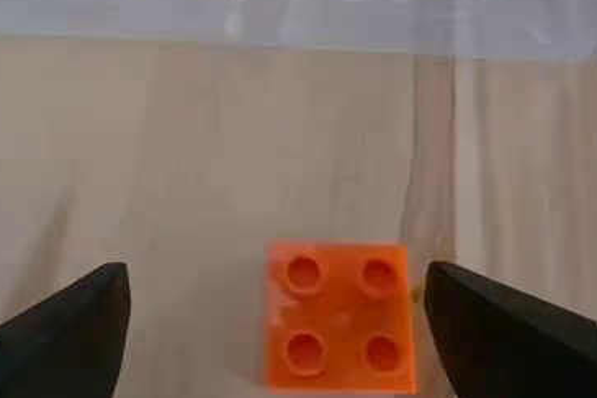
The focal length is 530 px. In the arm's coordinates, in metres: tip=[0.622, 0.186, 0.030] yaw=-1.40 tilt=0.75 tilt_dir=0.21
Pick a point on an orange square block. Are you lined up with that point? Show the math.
Orange square block: at (344, 313)
Spot straight below the gripper: (285, 285)
Offset right in the image: about 0.012 m
Offset up in the image: about -0.005 m
Image right, in the arm's axes = (cos(yaw), sin(yaw)) = (cos(-1.40), sin(-1.40)) = (0.170, -0.985)
Image up, in the arm's axes = (-sin(yaw), cos(yaw)) = (0.985, 0.170)
Move = offset right * image right + offset up * image up = 0.012 * (0.170, -0.985) + (-0.005) * (0.985, 0.170) = (-0.003, -0.013) m
New position = tip + move = (0.622, 0.186) + (-0.003, -0.013) = (0.619, 0.173) m
Length of the move = sqrt((-0.003)^2 + (-0.013)^2) = 0.013 m
Lined up (within 0.02 m)? 0.013 < 0.02, so yes
